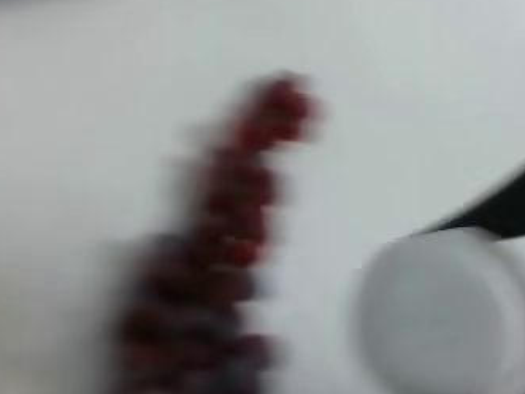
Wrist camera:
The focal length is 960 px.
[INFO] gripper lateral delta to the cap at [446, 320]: Right 4.1 cm.
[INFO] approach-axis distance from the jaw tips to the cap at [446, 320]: 9.6 cm.
